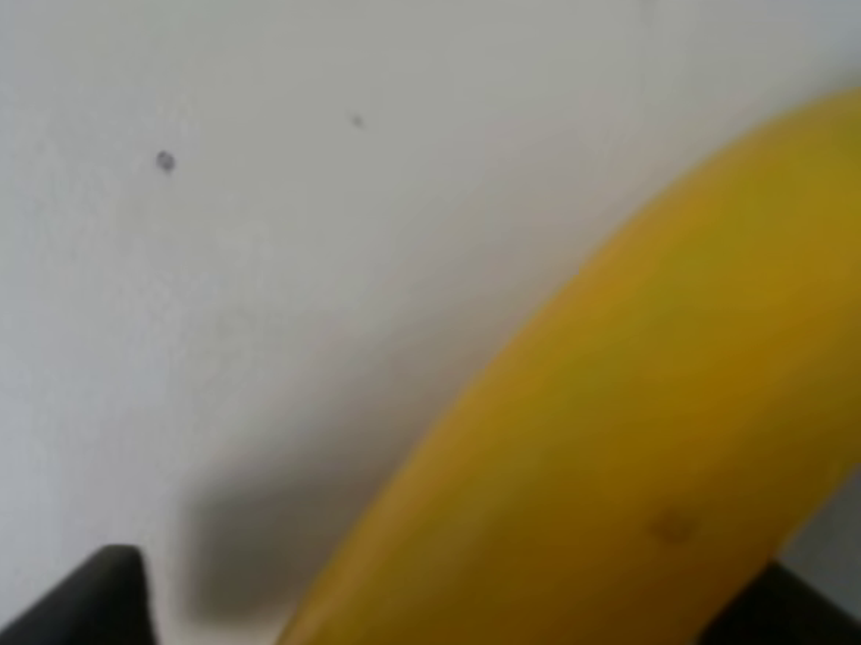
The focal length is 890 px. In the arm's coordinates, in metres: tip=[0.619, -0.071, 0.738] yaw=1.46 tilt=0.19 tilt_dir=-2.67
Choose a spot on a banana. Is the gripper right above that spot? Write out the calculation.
Banana: at (582, 479)
Going straight down, the gripper lands at: (412, 569)
Error right in the image ~ 0.019 m
Error up in the image ~ 0.019 m
Image right, in the arm's axes = (cos(yaw), sin(yaw)) = (cos(1.46), sin(1.46)) = (0.111, 0.994)
Image up, in the arm's axes = (-sin(yaw), cos(yaw)) = (-0.994, 0.111)
Move = error right * image right + error up * image up = 0.019 * (0.111, 0.994) + 0.019 * (-0.994, 0.111) = (-0.017, 0.021) m
Target = tip + move = (0.619, -0.071) + (-0.017, 0.021) = (0.602, -0.050) m
Distance to move = sqrt((-0.017)**2 + 0.021**2) = 0.027 m
Lined up (within 0.02 m)? 0.027 >= 0.02, so no
